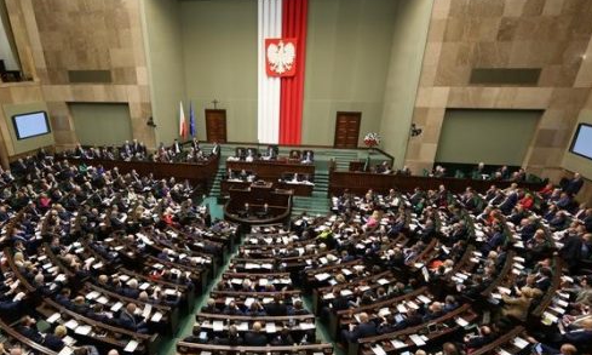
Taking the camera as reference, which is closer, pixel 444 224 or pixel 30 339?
pixel 30 339

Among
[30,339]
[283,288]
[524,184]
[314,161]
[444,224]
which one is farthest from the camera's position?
[314,161]

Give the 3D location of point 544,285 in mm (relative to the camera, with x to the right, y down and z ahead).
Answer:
(5036, 2249, 7836)

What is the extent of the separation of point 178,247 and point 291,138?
1306cm

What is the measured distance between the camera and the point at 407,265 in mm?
8676

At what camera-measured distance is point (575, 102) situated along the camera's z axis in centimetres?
1595

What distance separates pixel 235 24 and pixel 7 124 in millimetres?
13110

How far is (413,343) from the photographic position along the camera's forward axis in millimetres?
6246

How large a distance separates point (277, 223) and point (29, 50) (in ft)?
54.3

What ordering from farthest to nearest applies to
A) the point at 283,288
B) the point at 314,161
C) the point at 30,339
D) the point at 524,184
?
the point at 314,161
the point at 524,184
the point at 283,288
the point at 30,339

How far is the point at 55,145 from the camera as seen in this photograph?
1827 cm

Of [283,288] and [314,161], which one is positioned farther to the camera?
[314,161]

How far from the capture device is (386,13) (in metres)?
19.4

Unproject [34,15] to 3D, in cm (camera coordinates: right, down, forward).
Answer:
(-1374, -854, 1644)

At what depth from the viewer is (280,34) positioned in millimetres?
19710

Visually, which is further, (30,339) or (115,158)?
(115,158)

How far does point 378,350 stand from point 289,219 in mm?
7857

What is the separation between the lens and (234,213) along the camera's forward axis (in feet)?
45.5

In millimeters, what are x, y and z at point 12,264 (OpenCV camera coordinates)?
(-6548, 2008, 6962)

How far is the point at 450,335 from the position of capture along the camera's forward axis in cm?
664

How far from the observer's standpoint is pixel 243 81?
20.5m

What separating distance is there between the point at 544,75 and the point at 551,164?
387cm

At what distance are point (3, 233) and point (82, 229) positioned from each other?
2239mm
